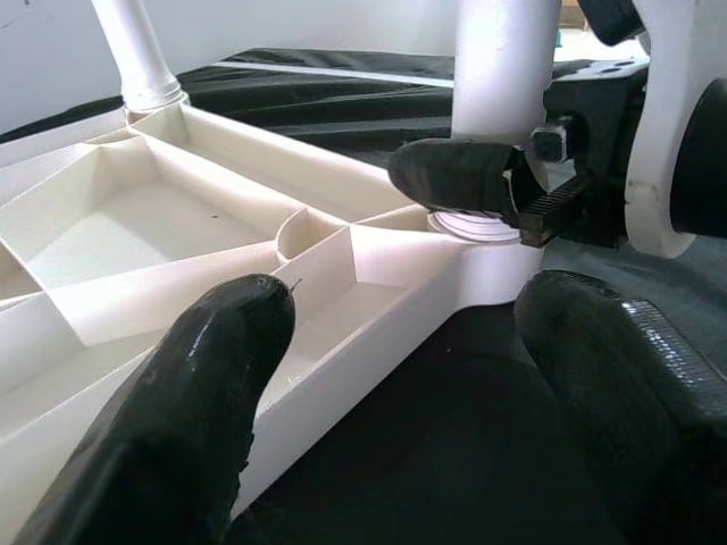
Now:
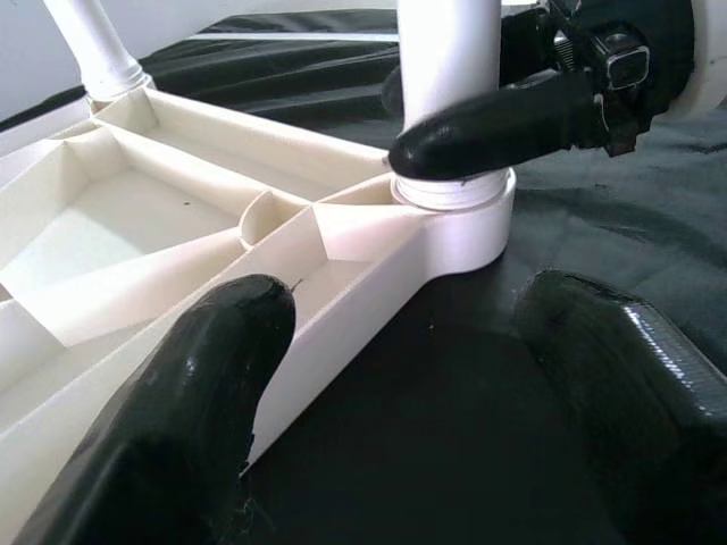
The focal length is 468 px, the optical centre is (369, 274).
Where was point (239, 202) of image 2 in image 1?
[269, 219]
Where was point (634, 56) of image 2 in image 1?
moved
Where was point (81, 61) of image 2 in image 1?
[123, 74]
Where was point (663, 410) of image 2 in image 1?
on the gripper
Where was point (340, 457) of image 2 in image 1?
[364, 478]
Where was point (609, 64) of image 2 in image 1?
moved
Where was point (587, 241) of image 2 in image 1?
[612, 285]
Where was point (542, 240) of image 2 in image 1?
hidden
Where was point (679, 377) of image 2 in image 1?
on the gripper
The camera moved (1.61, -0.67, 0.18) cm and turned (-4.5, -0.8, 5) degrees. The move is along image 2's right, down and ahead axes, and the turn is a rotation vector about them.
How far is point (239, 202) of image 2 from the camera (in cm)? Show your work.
Same point in image 1: (269, 219)
Lens distortion: small
Corrected for the turn = (269, 219) rotated by (4.5, 0.8, -5) degrees = (269, 190)
Disparity in x = 269 - 239 = 30 px
Pixels from centre = 269 - 369 = -100 px
Depth = (focal length * move right - pixels from centre * move ahead) / disparity = (468 * 1.61 - (-100) * 0.18) / 30 = (753.48 - (-18)) / 30 = 771.48 / 30 = 25.7 cm
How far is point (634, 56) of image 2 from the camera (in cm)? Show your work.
Same point in image 1: it moved, so can't triangulate
Estimated depth ≈ 14.2 cm
